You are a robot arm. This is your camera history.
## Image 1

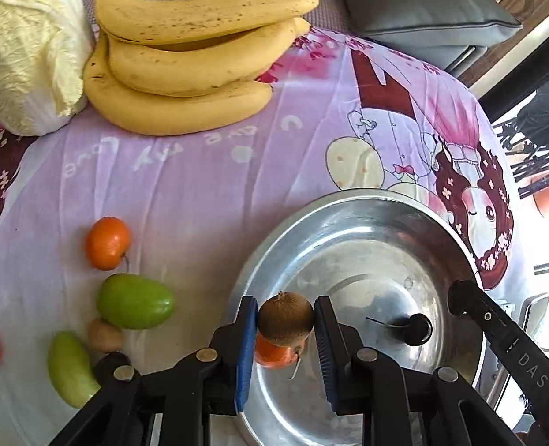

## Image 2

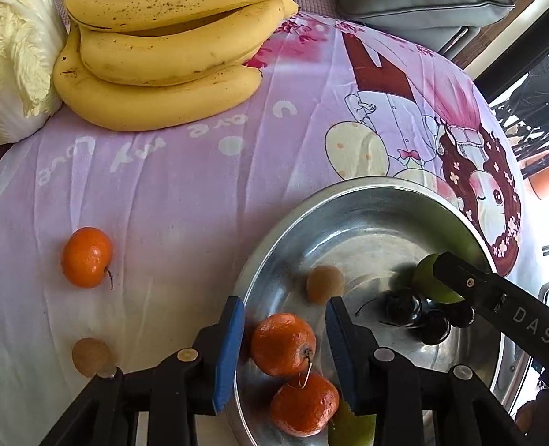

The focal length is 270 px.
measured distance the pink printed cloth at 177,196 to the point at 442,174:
23.2 centimetres
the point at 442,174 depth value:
22.0 centimetres
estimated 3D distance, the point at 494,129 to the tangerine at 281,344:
41.3 centimetres
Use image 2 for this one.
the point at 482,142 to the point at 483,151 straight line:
1.7 centimetres
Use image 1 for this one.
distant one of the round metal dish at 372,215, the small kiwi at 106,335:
the round metal dish
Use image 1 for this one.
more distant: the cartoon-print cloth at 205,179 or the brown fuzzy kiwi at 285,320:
the cartoon-print cloth
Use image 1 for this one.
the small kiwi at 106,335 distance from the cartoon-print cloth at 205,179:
13.3 centimetres
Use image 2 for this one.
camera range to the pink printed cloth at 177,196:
16.7 centimetres
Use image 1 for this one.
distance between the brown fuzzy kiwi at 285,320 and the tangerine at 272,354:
5.4 centimetres
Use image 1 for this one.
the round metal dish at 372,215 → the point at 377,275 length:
5.0 centimetres
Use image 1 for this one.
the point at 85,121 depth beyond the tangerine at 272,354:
4.4 centimetres
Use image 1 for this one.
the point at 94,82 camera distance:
15.7 centimetres
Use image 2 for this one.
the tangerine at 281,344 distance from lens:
12.7 centimetres
